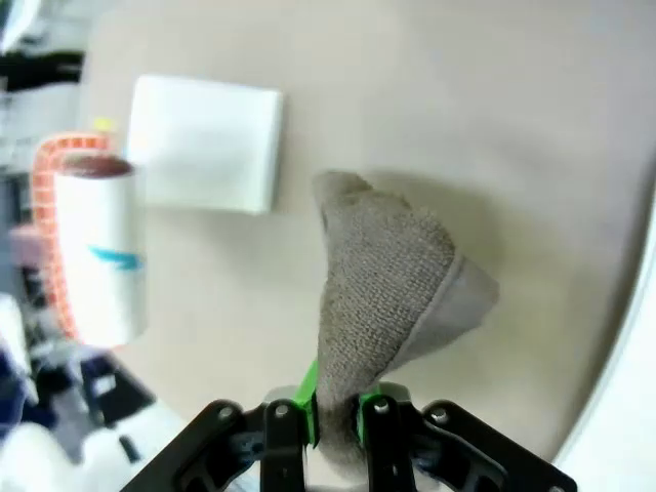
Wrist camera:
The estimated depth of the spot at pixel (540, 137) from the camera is 20.9cm.
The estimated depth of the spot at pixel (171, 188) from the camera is 29.1cm.
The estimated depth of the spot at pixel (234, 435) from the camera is 9.7cm.
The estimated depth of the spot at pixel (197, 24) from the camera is 35.1cm.
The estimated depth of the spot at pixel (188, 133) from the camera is 28.2cm.
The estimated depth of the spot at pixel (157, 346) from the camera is 47.6cm.
